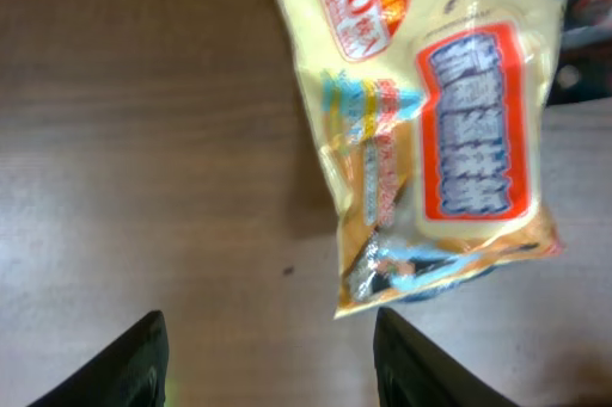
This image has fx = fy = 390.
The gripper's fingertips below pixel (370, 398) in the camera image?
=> no
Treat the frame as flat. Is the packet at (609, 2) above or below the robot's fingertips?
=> above
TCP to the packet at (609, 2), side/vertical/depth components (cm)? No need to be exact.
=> 14 centimetres right; 7 centimetres up; 10 centimetres forward
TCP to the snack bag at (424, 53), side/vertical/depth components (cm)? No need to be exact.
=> 6 centimetres right; 5 centimetres up; 10 centimetres forward
